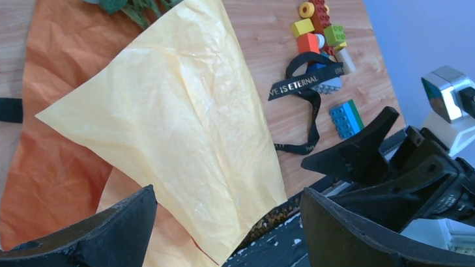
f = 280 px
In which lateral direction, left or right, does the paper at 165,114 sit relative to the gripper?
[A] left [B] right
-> A
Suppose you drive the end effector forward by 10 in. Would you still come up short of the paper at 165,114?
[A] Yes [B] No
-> B
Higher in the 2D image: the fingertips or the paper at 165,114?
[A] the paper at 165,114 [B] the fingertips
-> A
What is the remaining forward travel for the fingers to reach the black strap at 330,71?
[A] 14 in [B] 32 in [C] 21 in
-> A
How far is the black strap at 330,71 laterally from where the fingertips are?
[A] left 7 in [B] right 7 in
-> B
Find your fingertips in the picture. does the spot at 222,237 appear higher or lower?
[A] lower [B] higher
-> A
